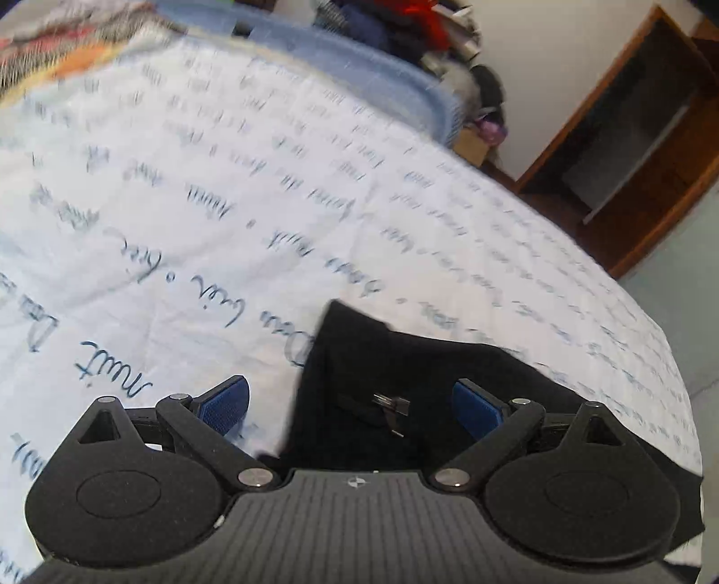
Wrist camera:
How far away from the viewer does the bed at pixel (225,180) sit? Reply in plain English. It's 235 mm away.
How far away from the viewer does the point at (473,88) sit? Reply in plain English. It's 1505 mm away.
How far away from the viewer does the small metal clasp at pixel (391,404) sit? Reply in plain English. It's 168 mm away.
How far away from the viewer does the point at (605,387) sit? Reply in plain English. It's 309 mm away.
